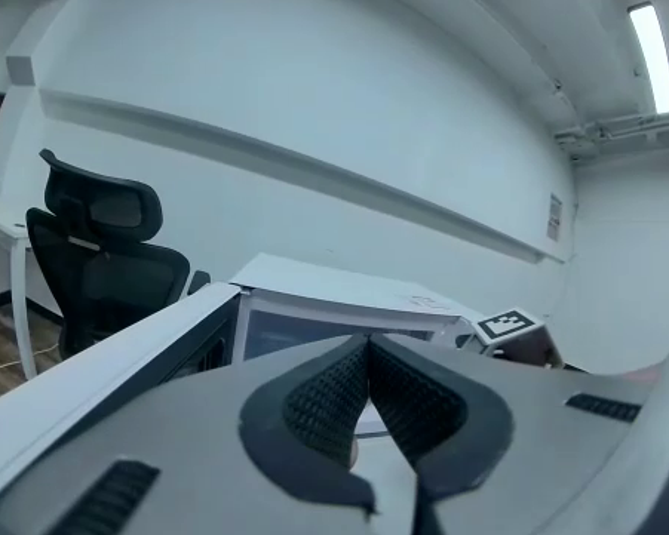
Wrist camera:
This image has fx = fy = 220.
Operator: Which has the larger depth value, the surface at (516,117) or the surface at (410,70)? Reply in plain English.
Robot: Between the surface at (516,117) and the surface at (410,70), the more distant from the lens is the surface at (516,117).
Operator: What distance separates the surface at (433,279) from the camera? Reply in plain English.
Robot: The surface at (433,279) lies at roughly 1.70 m from the camera.
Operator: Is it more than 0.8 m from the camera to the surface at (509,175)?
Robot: Yep.
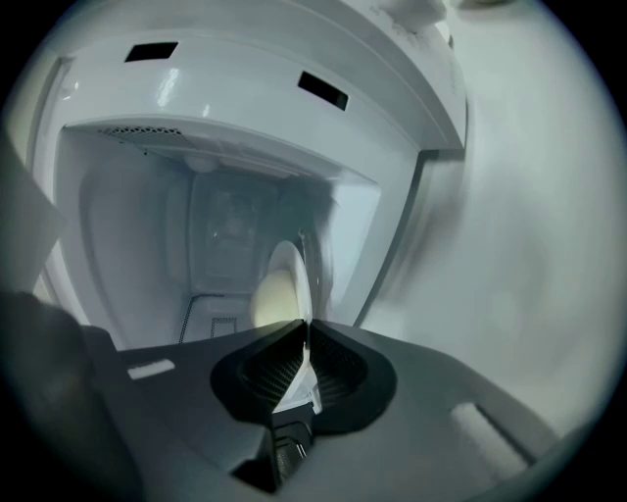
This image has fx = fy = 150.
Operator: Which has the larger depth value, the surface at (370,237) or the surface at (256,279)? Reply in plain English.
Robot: Between the surface at (370,237) and the surface at (256,279), the more distant from the lens is the surface at (256,279).
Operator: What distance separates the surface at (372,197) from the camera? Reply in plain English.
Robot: The surface at (372,197) lies at roughly 0.09 m from the camera.
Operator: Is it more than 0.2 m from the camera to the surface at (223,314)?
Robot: Yep.
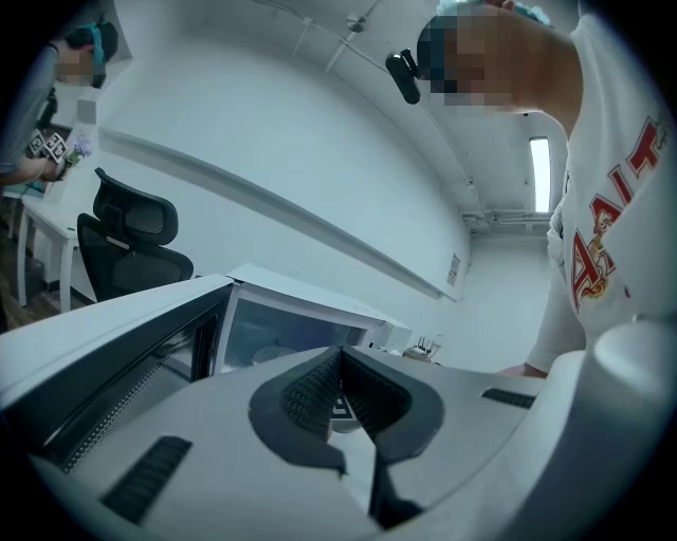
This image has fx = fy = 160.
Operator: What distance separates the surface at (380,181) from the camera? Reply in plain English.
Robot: The surface at (380,181) lies at roughly 1.53 m from the camera.
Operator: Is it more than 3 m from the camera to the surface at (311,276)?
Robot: Nope.
